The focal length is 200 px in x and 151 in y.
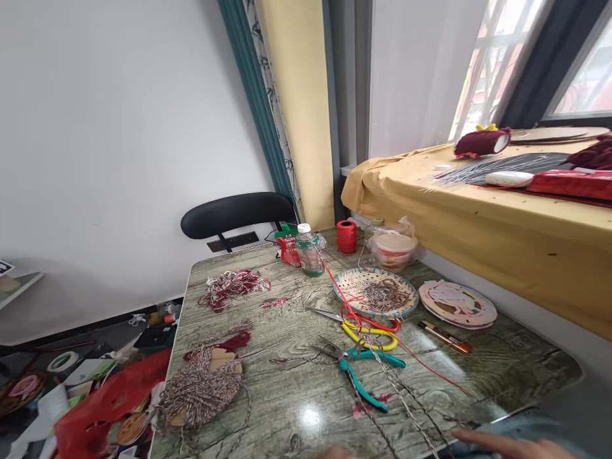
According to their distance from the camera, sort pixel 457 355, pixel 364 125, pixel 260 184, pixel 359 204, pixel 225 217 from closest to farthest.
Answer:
pixel 457 355 → pixel 364 125 → pixel 359 204 → pixel 225 217 → pixel 260 184

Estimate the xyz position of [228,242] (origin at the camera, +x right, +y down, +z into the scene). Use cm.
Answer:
(-41.5, 9.3, 105.8)

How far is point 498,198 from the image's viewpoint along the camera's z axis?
0.346 metres

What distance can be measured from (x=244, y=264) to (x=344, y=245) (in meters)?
0.356

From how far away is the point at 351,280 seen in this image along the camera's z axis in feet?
1.870

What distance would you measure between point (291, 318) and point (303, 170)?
1.819 feet

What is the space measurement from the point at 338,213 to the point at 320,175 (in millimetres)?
243

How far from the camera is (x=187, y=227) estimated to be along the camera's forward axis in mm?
809

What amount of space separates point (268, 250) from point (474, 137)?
0.721 m

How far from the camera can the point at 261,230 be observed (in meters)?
1.109

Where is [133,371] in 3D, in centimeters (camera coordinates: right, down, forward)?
(-70.1, 76.7, 77.5)

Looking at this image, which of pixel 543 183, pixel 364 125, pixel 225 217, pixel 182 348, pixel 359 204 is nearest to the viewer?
pixel 543 183

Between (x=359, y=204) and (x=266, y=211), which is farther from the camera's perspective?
(x=266, y=211)

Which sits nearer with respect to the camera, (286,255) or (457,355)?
(457,355)

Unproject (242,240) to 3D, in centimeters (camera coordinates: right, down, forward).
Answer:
(-35.0, 7.9, 109.2)

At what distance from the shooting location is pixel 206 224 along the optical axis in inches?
32.02

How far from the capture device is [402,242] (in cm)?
48.6

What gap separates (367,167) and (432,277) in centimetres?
44.1

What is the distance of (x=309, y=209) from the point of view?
2.524ft

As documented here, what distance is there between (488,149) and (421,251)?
1.200ft

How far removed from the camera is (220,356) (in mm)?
403

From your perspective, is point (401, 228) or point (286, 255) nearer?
point (401, 228)

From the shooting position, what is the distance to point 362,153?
24.24 inches
